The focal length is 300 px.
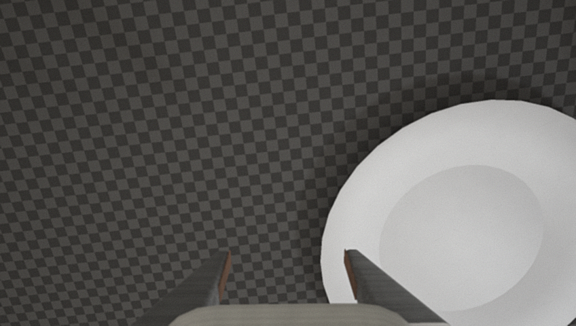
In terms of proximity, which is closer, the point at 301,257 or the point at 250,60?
the point at 250,60

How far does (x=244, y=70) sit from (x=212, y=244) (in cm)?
15.1

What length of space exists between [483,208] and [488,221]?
13 millimetres

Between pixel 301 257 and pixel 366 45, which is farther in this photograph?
pixel 301 257

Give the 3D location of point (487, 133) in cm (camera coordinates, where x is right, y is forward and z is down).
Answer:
(15.2, 23.0, -2.3)

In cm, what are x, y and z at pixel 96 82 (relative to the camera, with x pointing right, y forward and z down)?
(-14.4, 22.7, -6.1)

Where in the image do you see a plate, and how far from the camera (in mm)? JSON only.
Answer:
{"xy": [467, 215], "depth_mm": 259}

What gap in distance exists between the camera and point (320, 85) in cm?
23.1

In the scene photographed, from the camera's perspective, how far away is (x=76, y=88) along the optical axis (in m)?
0.23

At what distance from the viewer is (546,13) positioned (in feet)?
0.72

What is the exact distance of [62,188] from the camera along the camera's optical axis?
0.819ft

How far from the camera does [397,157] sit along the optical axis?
232 millimetres

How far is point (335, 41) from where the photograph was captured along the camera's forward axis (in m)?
0.22

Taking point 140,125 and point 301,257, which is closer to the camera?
point 140,125

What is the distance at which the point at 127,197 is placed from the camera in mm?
253

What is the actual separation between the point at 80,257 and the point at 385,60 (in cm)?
30.6

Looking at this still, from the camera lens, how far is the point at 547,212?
0.847ft

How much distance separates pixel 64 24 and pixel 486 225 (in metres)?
0.37
